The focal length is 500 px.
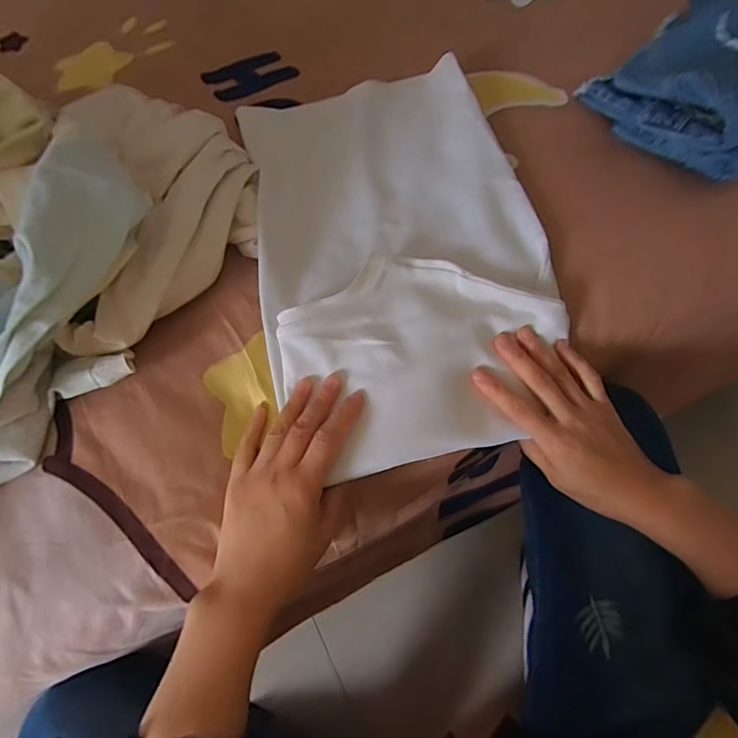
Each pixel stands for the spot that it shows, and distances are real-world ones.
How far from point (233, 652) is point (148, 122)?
493 mm

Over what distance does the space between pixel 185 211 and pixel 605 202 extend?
1.273ft

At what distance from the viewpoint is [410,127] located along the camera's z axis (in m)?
0.544

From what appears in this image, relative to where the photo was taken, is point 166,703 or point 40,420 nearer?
point 166,703

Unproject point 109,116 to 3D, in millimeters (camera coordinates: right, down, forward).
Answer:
(-268, -261, 521)

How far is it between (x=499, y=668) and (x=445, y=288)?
1.878 ft

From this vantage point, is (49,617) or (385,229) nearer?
(49,617)

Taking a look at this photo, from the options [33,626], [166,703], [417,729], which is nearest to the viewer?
[166,703]

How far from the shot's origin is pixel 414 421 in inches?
15.82

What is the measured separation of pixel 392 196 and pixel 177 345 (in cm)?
25.4

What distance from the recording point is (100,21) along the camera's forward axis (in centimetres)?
73.2

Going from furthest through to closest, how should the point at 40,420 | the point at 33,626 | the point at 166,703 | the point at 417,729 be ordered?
the point at 417,729 → the point at 40,420 → the point at 33,626 → the point at 166,703

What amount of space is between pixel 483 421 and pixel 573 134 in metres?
0.332

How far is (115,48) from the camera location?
702 millimetres

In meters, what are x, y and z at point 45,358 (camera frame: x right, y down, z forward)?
(-0.263, -0.008, 0.410)

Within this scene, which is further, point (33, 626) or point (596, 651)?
point (596, 651)

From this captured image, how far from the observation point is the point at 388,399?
0.404 meters

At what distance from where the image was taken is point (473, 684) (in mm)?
711

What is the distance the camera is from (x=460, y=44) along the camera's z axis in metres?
0.638

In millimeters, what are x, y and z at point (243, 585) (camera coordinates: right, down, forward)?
(-83, 144, 337)

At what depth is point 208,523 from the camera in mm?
384

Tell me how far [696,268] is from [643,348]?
0.087 meters

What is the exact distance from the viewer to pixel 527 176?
1.673 ft
